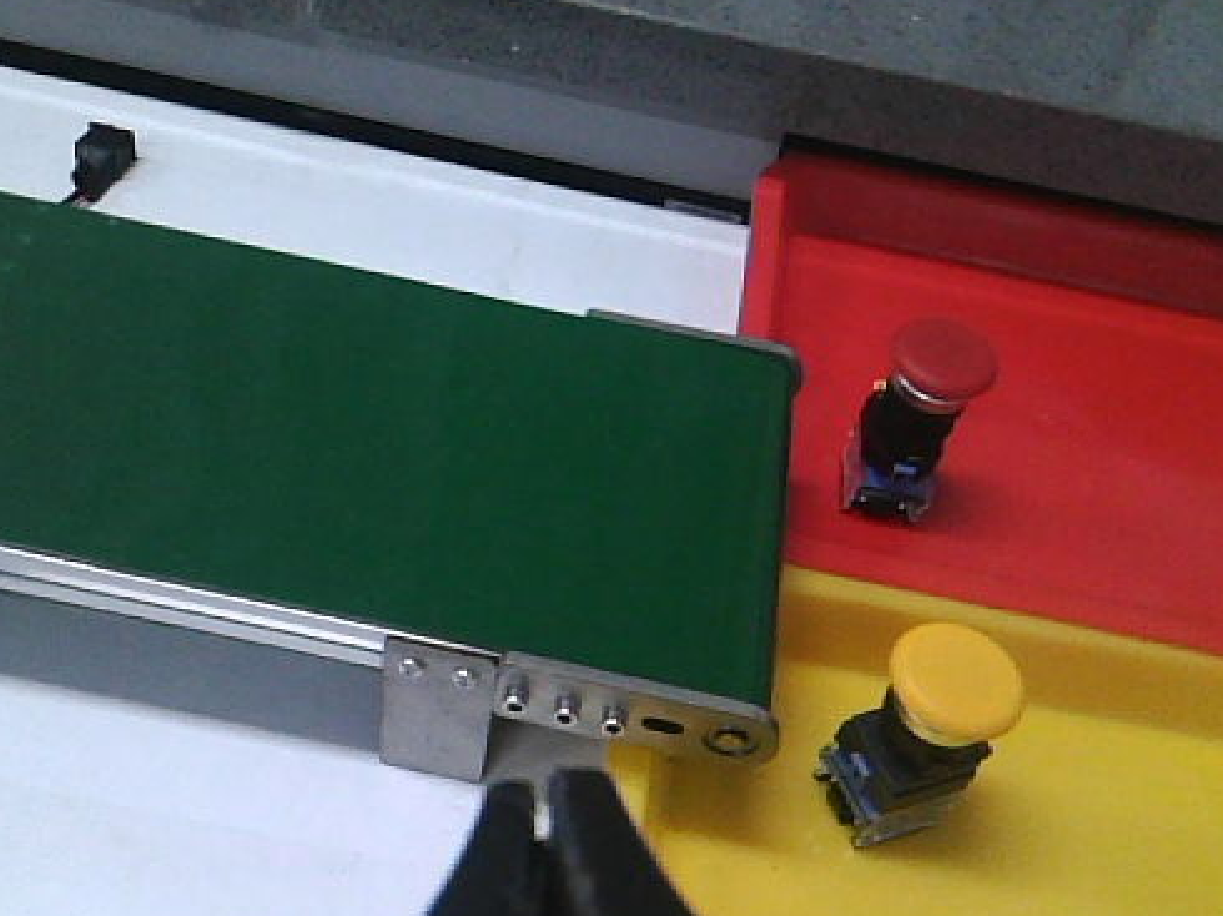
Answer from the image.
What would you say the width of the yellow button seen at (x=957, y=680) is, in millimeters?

around 36 mm

